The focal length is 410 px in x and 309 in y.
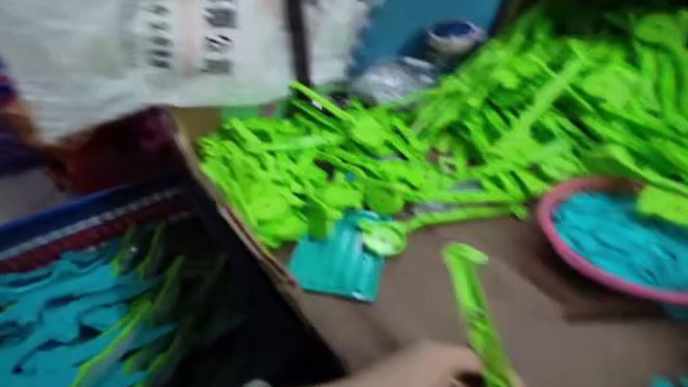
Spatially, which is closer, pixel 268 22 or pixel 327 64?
pixel 268 22

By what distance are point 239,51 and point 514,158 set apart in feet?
1.285

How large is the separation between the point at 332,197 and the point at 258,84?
247 millimetres

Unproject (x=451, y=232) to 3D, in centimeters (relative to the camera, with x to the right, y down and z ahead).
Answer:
(12.6, 5.7, 51.4)

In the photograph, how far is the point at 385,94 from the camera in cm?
64.3

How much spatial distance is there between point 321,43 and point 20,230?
0.871 m

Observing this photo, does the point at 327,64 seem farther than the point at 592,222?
Yes

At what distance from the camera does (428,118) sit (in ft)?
2.004

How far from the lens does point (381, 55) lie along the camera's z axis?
613 mm

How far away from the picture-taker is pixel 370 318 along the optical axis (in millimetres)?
434

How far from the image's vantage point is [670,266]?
430 mm

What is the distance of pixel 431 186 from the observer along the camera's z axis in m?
0.551

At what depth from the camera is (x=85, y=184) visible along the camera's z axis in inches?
57.38

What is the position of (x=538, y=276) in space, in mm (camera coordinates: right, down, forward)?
(201, 109, 470)

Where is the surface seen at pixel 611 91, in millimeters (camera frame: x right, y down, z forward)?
(333, -169, 507)

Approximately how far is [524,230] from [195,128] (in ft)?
1.822

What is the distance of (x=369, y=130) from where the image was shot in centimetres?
56.7

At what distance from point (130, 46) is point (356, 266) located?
39.5 cm

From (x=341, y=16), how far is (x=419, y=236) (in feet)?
1.332

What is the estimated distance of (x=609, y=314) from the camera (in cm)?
43.4
